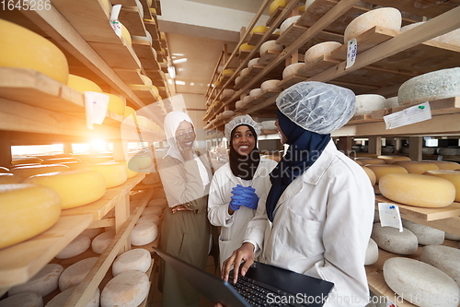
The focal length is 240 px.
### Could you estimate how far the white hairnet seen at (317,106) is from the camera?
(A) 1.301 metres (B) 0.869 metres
B

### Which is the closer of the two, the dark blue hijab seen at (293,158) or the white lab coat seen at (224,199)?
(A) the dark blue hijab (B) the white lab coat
A

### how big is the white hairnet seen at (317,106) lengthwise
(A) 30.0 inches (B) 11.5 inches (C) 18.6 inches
B

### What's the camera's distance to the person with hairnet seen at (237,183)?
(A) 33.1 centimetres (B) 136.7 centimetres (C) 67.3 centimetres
B

